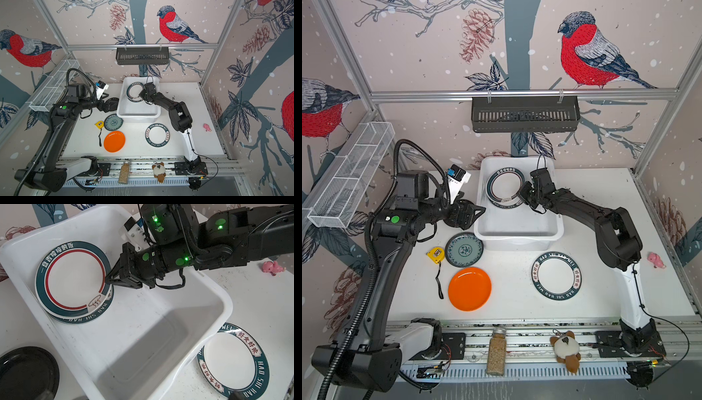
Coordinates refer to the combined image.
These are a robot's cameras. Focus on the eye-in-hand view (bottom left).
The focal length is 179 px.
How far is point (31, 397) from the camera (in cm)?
36.1
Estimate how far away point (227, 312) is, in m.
0.350
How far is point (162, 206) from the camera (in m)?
0.256
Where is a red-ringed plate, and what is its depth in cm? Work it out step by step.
Location: (73, 280)
Edges: (66, 243), (80, 323)
Size in the image = sqrt((80 - 66)^2 + (323 - 243)^2) = 81 px
Real size ≈ 19.6 cm
Depth = focal length * real size / size in the image = 179 * 19.6 / 81 = 43.3 cm
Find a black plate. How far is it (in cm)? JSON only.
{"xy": [17, 388], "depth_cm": 36.7}
